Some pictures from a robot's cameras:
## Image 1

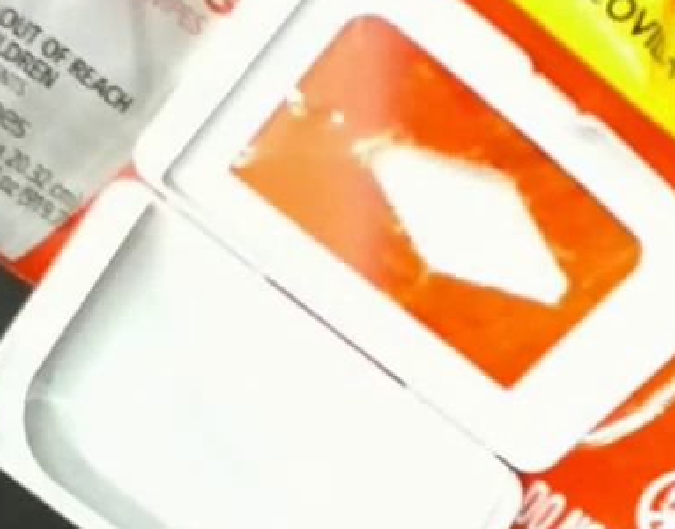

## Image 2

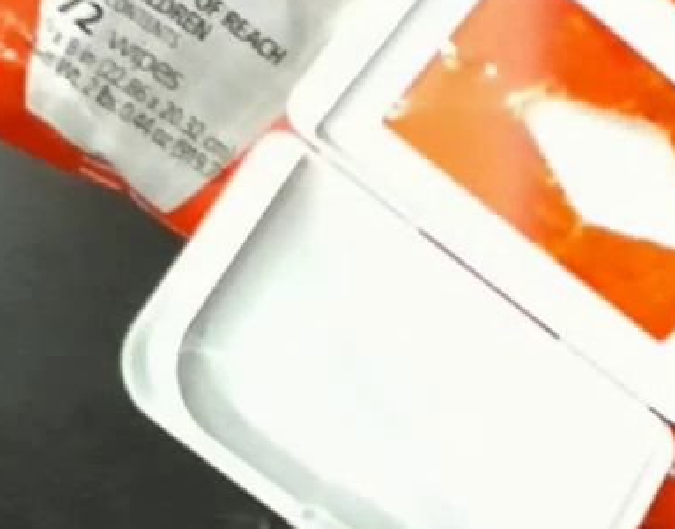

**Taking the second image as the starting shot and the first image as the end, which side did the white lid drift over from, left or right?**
right

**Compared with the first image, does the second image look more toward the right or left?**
left

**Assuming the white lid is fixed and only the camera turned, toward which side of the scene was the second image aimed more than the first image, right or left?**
left

